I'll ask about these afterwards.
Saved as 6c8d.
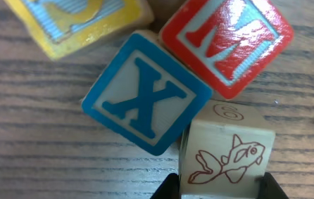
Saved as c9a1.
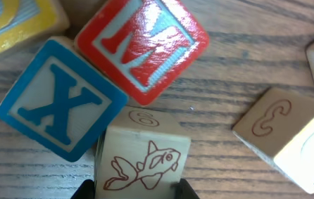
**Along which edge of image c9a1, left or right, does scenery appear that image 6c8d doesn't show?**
Right.

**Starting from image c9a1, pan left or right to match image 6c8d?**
Left.

